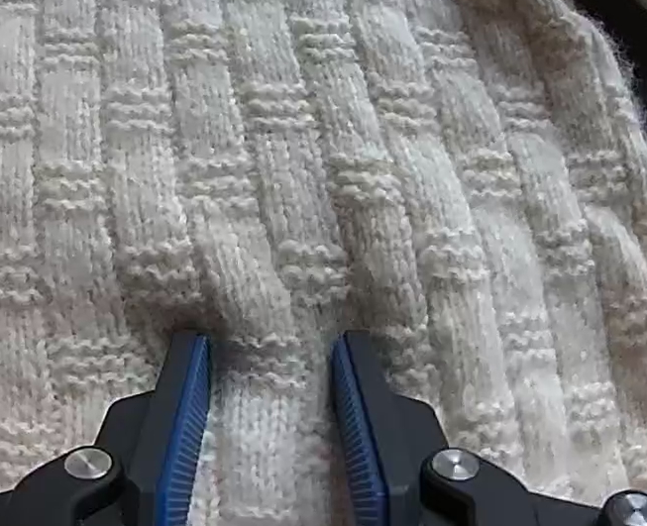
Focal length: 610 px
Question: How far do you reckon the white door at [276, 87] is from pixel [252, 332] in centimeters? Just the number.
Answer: Not found

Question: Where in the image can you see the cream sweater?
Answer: [105, 109]

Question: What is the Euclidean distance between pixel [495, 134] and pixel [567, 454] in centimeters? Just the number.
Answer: 7.4

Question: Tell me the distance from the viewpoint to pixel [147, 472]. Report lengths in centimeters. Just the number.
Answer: 7.9

